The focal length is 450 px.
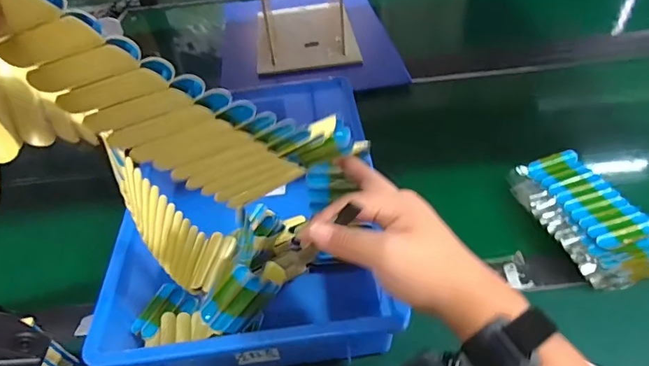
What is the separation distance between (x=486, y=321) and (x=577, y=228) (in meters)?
0.28

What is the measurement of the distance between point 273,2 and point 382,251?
964mm

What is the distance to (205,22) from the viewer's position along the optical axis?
128.9 cm

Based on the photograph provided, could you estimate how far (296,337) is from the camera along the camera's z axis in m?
0.39

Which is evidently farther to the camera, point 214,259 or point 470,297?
point 214,259

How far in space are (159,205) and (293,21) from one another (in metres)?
0.71

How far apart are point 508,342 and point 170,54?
1252 millimetres

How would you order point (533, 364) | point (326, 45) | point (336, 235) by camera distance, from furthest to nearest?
point (326, 45) → point (336, 235) → point (533, 364)

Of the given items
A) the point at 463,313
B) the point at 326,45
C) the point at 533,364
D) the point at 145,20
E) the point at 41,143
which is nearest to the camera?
the point at 41,143

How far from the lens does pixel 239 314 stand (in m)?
0.39

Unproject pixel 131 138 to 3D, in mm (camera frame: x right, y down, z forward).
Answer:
(-101, -23, 239)

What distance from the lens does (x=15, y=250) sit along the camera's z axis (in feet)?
2.09

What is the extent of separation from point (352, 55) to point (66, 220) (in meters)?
0.57

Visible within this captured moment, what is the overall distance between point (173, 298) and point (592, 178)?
49.6 centimetres

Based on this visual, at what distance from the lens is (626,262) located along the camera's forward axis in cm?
46.2

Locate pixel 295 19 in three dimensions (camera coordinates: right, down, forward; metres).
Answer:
(-0.063, -0.356, 1.007)

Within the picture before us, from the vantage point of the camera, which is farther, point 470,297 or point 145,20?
point 145,20

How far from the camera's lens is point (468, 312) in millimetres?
281

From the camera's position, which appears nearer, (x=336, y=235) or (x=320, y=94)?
(x=336, y=235)

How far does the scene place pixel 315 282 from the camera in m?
0.51

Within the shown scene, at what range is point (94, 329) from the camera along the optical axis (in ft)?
1.32

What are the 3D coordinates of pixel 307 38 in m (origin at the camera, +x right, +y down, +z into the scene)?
(-0.035, -0.297, 0.953)

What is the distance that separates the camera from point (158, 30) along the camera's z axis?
124.2 centimetres
